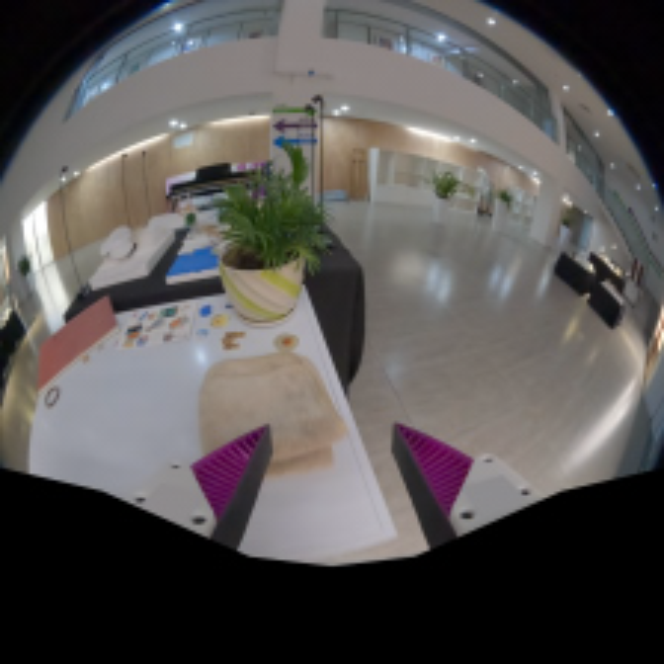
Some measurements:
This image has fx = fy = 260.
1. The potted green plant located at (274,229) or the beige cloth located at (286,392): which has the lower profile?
the beige cloth
